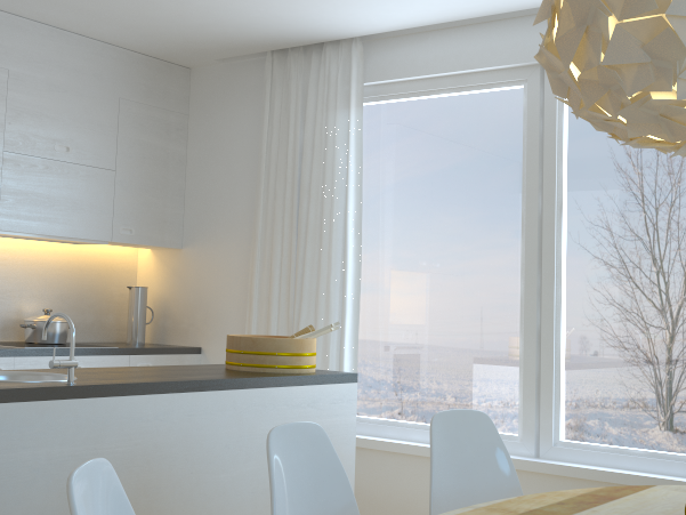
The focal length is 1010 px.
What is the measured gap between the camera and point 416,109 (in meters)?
5.50

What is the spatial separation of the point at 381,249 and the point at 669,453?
5.82 feet

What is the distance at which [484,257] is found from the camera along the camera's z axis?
5.22 m

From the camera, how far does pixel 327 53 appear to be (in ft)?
18.5

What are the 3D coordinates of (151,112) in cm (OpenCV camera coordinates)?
(-117, -88, 604)

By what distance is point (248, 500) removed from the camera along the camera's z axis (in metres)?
3.68

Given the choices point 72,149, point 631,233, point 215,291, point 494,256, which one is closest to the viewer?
point 631,233

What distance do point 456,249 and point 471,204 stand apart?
0.80 feet

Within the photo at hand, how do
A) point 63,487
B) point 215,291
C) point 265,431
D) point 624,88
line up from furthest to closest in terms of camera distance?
point 215,291, point 265,431, point 63,487, point 624,88

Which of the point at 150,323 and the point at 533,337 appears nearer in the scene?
the point at 533,337

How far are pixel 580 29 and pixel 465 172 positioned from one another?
3.10 metres

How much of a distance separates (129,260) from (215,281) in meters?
0.69

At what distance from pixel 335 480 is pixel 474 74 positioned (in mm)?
2989

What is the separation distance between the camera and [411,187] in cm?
549

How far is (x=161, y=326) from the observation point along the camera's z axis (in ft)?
20.8

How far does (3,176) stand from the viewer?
5140mm

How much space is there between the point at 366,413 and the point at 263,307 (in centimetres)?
84

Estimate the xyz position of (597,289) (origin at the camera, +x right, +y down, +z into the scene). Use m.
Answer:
(1.19, 0.15, 4.89)

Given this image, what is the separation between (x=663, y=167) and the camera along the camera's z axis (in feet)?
15.6

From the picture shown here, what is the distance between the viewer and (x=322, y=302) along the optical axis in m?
5.53

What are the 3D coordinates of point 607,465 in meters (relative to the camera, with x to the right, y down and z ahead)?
(1.20, 0.94, 4.79)

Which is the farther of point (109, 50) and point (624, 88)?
point (109, 50)

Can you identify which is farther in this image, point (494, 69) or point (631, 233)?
point (494, 69)
